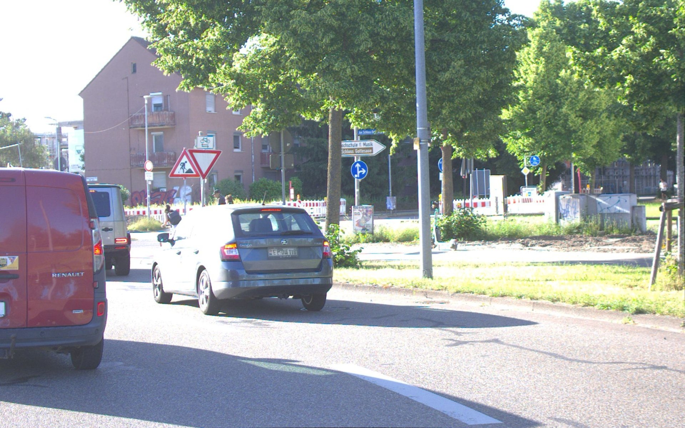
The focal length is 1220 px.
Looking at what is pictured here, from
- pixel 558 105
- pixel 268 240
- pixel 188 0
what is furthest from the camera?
pixel 558 105

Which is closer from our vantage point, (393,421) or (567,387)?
(393,421)

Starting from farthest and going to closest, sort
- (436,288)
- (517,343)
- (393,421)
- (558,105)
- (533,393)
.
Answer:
(558,105) → (436,288) → (517,343) → (533,393) → (393,421)

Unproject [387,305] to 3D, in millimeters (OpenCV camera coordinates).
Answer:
(647, 1297, 16734)

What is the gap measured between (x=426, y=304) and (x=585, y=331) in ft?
12.9

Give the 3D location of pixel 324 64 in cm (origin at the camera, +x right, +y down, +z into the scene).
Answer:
(-30, -275, 2324)

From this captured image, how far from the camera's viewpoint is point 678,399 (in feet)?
29.1

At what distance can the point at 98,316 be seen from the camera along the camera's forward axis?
9841 millimetres

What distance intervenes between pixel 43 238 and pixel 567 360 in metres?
4.71

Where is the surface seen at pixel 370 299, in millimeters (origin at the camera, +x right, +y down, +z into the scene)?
(439, 1289, 17700)

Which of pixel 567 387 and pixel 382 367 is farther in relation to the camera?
pixel 382 367

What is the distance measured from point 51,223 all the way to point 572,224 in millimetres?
27941

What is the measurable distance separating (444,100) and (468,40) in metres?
1.27

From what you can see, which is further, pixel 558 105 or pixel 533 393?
pixel 558 105

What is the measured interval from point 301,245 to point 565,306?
3442mm

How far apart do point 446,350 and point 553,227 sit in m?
25.0

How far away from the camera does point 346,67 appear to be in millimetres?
21795

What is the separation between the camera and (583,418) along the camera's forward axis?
8.17m

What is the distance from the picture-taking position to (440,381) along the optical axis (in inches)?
384

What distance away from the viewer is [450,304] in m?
16.7

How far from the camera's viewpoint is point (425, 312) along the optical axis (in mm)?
15574

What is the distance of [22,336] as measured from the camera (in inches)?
377

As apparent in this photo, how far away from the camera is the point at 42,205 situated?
9677 millimetres
